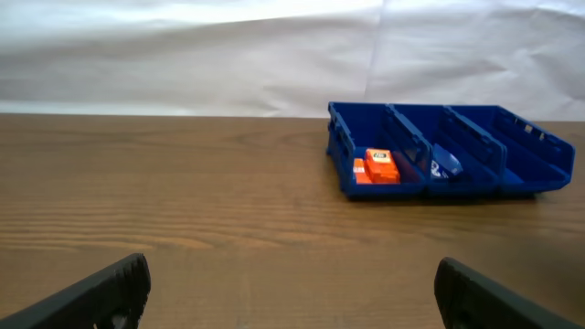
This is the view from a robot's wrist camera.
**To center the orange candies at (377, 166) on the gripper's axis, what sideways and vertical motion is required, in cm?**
It's 11 cm right and 11 cm down in the gripper's frame.

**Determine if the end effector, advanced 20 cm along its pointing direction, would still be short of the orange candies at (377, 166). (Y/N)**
Y

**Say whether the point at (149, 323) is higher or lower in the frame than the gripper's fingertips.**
In the frame, the point at (149, 323) appears lower than the gripper's fingertips.

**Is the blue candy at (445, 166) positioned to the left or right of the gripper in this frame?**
Right, no doubt.

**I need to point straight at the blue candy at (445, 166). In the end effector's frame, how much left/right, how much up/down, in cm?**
In the end effector's frame, pointing the fingers straight at the blue candy at (445, 166) calls for a shift of 21 cm right and 11 cm down.

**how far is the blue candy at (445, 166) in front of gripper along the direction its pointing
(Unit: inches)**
That'd be 12 in.

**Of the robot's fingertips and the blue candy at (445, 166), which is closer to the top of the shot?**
The blue candy at (445, 166) is closer to the top edge than the robot's fingertips.

